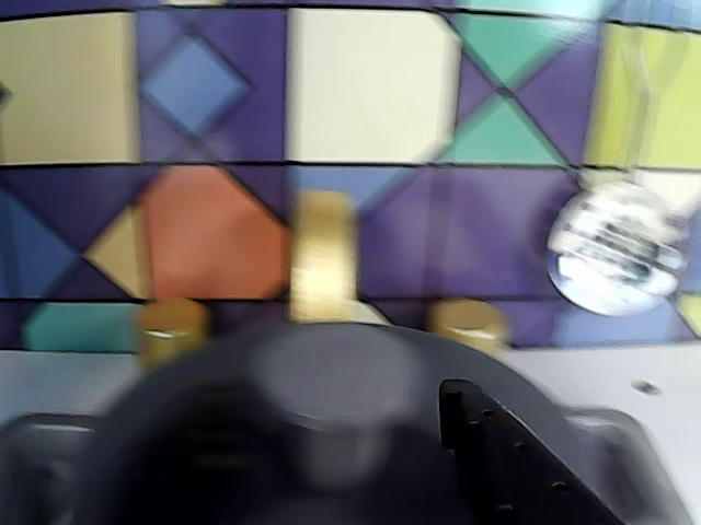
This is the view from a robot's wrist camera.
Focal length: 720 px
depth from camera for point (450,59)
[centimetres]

26.5

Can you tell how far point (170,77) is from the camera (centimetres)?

26.7

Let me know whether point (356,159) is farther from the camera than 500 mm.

no

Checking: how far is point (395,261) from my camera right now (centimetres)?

30.5

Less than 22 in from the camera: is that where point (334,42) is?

yes

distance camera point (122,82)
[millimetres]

268

